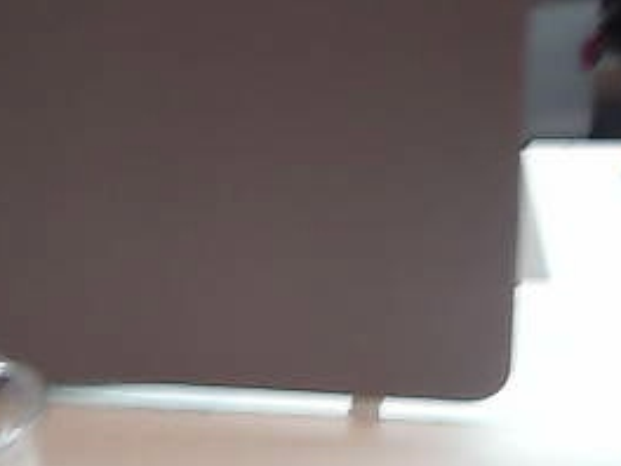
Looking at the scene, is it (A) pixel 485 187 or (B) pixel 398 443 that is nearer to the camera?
(A) pixel 485 187

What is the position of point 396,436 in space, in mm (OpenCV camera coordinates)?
(61, 143, 751)

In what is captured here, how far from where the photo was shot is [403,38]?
2.106 feet

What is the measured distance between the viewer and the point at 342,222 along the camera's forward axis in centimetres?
69.7

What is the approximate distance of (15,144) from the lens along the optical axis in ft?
2.311

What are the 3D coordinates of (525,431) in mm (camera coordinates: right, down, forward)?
(151, 140, 755)

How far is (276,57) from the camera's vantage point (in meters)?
0.656

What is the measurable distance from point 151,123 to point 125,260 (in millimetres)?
103

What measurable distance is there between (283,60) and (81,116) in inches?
5.48

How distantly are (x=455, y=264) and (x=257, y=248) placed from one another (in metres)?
0.130

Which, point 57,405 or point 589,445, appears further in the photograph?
point 57,405

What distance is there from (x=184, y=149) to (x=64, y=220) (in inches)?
4.08

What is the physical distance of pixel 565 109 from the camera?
151.10 inches

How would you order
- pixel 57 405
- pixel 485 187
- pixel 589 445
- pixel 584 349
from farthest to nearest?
pixel 584 349 > pixel 57 405 > pixel 589 445 > pixel 485 187

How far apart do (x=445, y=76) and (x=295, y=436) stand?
275 mm

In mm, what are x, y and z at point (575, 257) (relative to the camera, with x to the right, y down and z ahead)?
(254, 24, 1046)

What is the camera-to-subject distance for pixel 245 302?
732 mm

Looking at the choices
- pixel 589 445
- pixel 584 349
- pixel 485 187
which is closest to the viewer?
pixel 485 187

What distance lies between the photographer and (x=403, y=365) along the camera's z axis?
73.6 centimetres

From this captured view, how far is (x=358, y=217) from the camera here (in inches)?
27.31

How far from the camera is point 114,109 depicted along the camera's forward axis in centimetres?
68.4

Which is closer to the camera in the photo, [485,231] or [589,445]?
[485,231]
